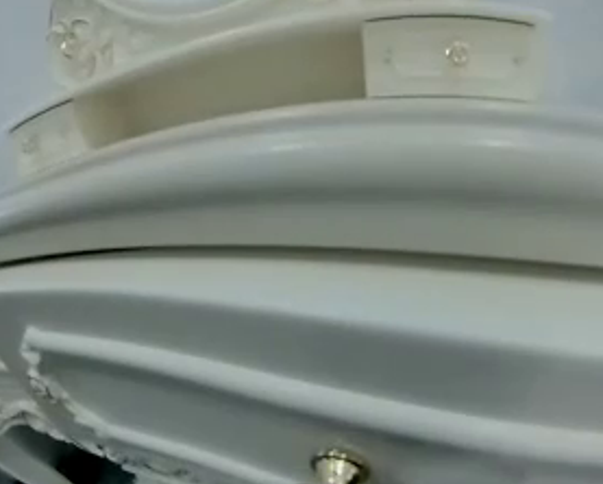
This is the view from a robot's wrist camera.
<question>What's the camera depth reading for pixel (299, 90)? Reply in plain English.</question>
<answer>Roughly 43.3 cm from the viewpoint.</answer>
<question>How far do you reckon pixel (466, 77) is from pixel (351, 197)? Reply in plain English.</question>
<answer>About 30.6 cm, straight-line.</answer>
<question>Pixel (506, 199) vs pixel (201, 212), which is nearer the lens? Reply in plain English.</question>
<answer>Should be pixel (506, 199).</answer>
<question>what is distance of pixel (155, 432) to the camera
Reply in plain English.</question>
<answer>10.9 cm, roughly.</answer>
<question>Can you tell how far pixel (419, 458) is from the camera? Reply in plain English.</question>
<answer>7.2 cm or so.</answer>
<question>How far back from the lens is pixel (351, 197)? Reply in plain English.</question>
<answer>Looks like 6.9 cm.</answer>
